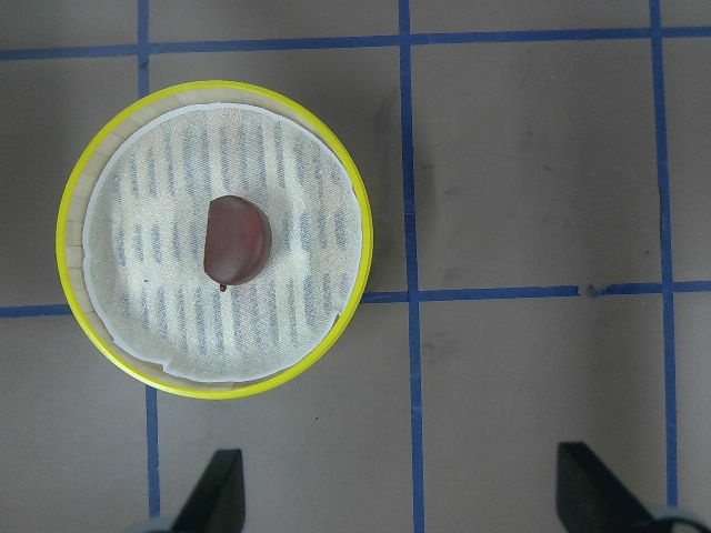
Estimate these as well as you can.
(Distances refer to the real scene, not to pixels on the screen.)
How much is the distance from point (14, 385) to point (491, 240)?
approximately 0.461 m
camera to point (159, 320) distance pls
approximately 0.431 m
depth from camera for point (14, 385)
approximately 0.472 m
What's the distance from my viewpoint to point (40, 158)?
approximately 0.472 m
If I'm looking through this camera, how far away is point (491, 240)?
approximately 0.475 m
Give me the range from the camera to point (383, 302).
approximately 0.474 m
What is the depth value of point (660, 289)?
approximately 0.475 m
